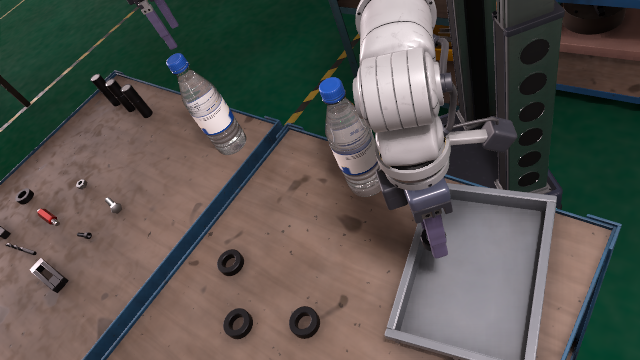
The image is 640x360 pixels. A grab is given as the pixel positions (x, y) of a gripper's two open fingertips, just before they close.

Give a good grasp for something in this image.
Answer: [[38, 286], [58, 263]]

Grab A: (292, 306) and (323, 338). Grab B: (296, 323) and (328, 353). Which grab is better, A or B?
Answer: A

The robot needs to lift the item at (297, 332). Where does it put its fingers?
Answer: [[289, 340], [322, 307]]

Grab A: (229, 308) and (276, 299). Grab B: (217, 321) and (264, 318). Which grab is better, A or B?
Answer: B

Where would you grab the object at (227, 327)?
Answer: [[225, 343], [254, 307]]

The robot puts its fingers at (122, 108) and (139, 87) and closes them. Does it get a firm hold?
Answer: Yes

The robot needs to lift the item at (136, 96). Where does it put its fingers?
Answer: [[125, 104], [142, 92]]

